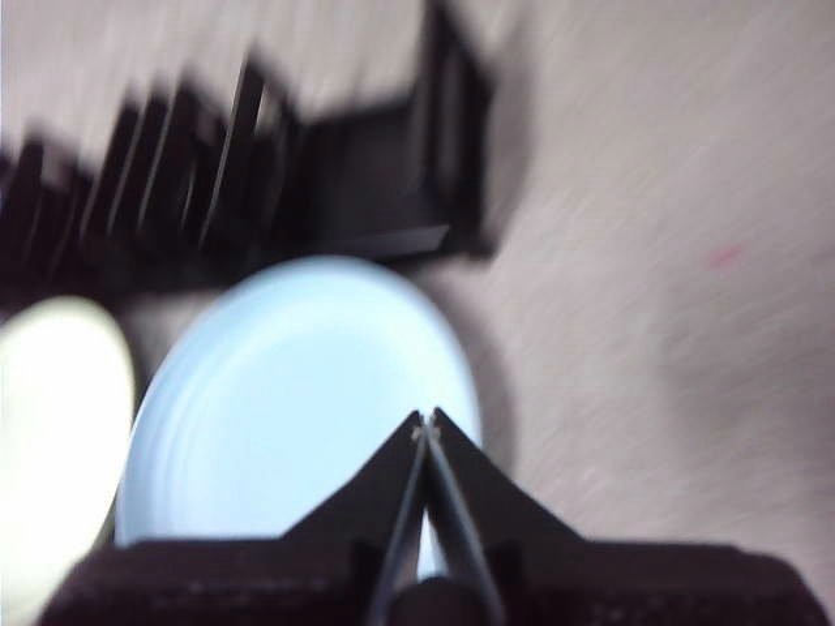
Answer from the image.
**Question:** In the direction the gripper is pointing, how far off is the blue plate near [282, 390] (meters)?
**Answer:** About 0.174 meters

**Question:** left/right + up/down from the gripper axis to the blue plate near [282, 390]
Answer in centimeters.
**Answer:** Left 8.0 centimeters / down 8.7 centimeters

